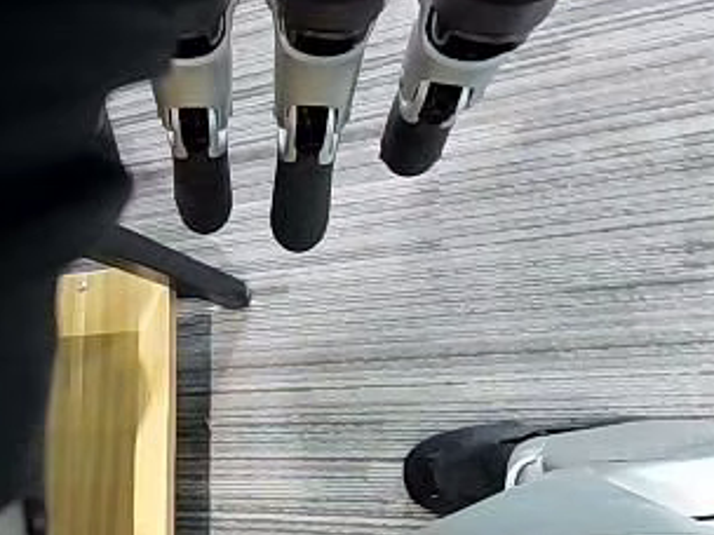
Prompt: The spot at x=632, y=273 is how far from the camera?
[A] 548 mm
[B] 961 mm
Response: A

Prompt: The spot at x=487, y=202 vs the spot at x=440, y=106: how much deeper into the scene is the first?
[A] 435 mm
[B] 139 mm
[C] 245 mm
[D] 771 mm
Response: A

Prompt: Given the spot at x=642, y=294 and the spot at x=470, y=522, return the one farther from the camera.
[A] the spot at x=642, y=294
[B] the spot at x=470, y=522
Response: A

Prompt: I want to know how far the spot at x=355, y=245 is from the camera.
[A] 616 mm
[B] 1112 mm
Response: A

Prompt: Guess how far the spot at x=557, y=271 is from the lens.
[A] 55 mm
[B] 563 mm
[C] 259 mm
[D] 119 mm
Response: B

